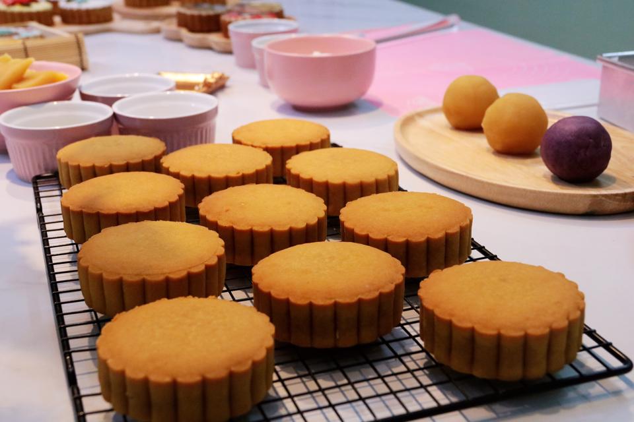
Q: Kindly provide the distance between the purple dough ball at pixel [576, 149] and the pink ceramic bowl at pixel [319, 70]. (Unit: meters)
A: 0.301 meters
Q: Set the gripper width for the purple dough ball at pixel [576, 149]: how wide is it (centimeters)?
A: 5.1 centimeters
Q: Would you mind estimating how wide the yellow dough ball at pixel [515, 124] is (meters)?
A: 0.051 meters
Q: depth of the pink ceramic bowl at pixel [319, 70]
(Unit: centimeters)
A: 109.3 centimeters
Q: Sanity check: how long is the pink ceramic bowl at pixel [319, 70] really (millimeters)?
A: 103 millimeters
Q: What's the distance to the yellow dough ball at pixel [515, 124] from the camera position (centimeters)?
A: 94.4 centimeters
